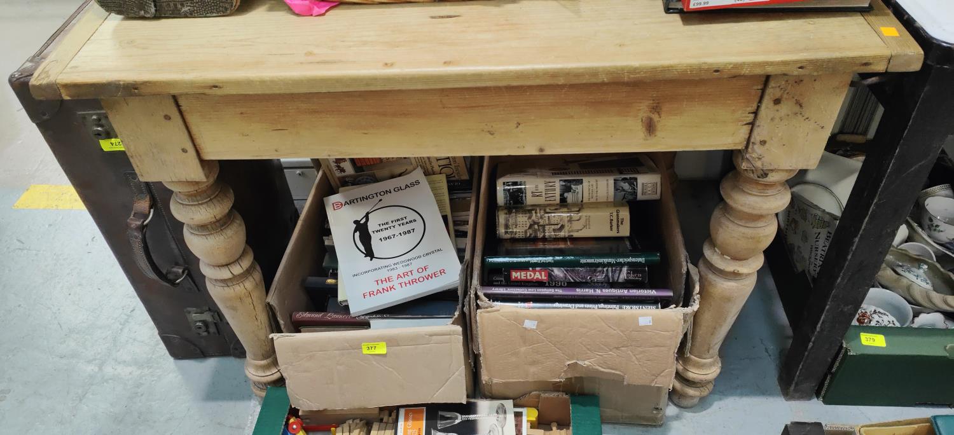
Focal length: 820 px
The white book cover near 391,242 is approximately 0.21 m in width.
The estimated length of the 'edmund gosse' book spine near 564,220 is 0.24 m.
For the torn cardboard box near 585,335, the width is 0.35 m.
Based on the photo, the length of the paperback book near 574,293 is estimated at 0.32 m.
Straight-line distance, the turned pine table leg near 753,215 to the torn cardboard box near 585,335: 0.32 m.
